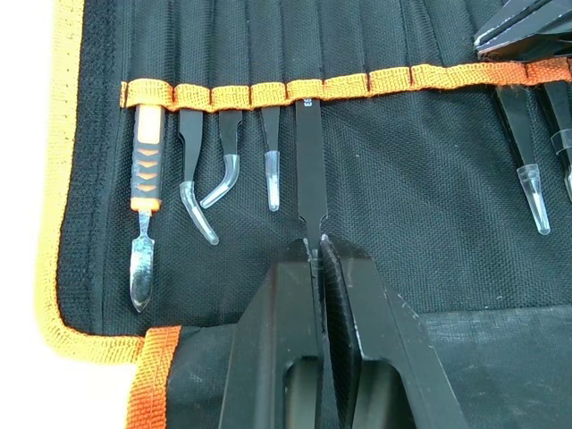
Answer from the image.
[request] What's the depth of the spot at (68, 245) in this frame?
[a] 11.4 cm
[b] 5.2 cm
[c] 7.7 cm
[reply] [a] 11.4 cm
[request] What's the depth of the spot at (102, 180) in this frame?
[a] 3.2 cm
[b] 12.1 cm
[c] 6.2 cm
[d] 1.7 cm
[reply] [b] 12.1 cm
[request] What's the depth of the spot at (229, 273) in this frame?
[a] 5.5 cm
[b] 11.8 cm
[c] 25.4 cm
[reply] [b] 11.8 cm
[request] What's the depth of the spot at (29, 81) in this frame?
[a] 13.8 cm
[b] 9.0 cm
[reply] [a] 13.8 cm
[request] What's the depth of the spot at (61, 170) in this frame?
[a] 12.0 cm
[b] 3.3 cm
[c] 6.3 cm
[d] 23.1 cm
[reply] [a] 12.0 cm
